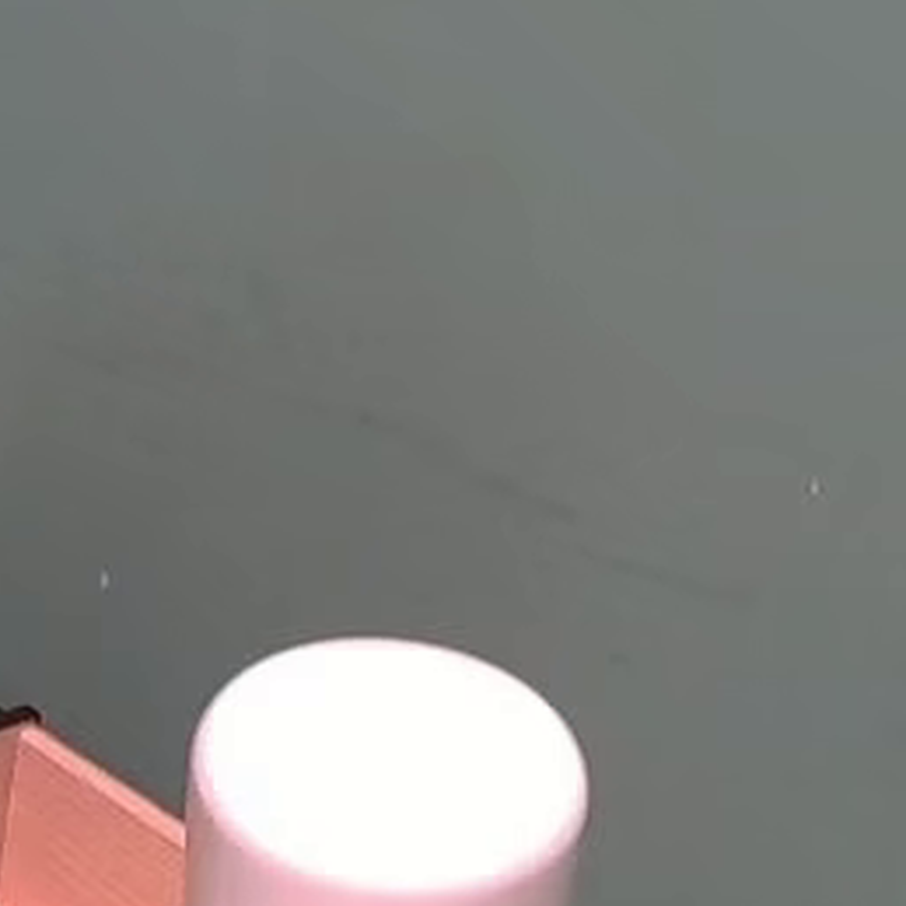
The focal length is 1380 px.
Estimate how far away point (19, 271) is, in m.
0.527
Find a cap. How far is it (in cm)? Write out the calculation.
Position in the image: (390, 795)
Edges: (186, 845), (570, 877)
Apparent size = √((570 − 186)² + (877 − 845)²) = 385 px
Real size ≈ 3.2 cm
Depth = focal length × real size ÷ apparent size = 1380 × 3.2 ÷ 385 = 11.5 cm
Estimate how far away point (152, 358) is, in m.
0.493
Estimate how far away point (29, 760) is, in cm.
31.8
